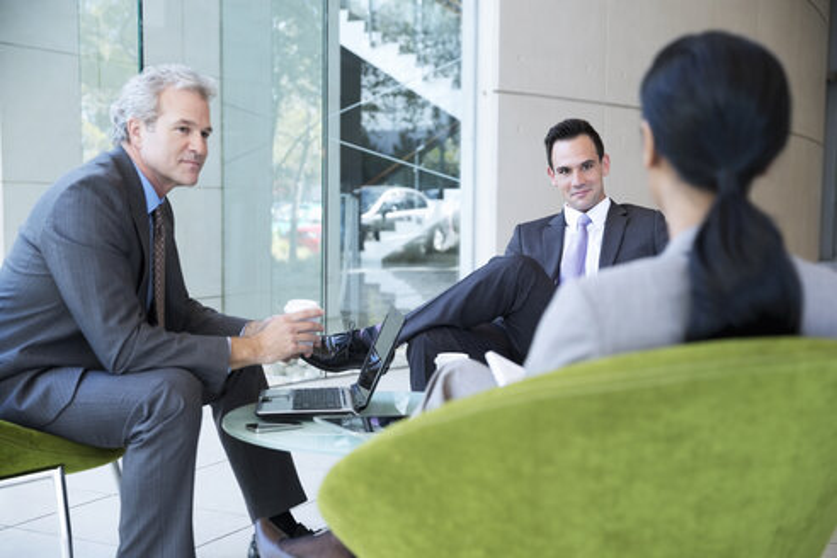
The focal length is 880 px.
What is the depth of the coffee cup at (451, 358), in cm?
226.4
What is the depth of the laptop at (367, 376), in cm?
232.2
